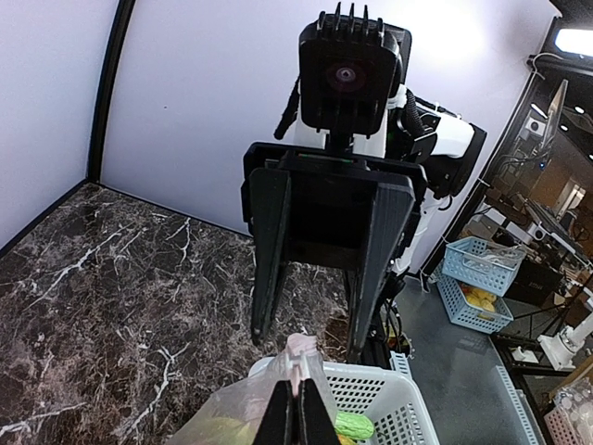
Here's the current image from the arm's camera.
> I want to know how far pixel (469,144) is from the camera.
Approx. 16.1 in.
> What is the depth value of pixel (194,84)?
Approx. 26.5 in.
> Camera-to-pixel (347,413) range?
Approx. 16.1 in.
> When you look at this picture and think about how far things are from the camera, which would you say is nearer, pixel (52,433) or pixel (481,90)?
Pixel (52,433).
> whats closer to the camera pixel (267,308) or pixel (40,393)
Pixel (267,308).
> How far is pixel (194,84) away from pixel (347,413)?
Approx. 28.7 in.
